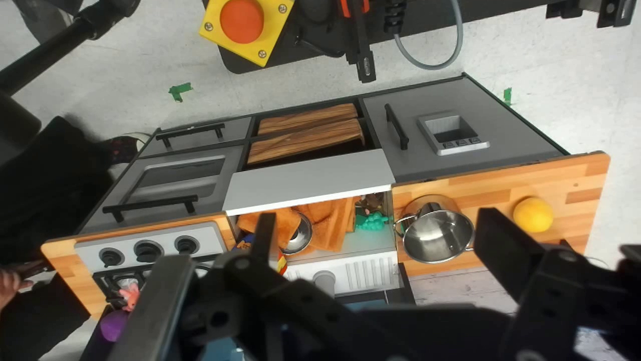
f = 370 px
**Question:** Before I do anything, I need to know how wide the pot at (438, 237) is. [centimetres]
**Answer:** roughly 12.6 cm

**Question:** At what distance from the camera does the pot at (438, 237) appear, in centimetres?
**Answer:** roughly 75.7 cm

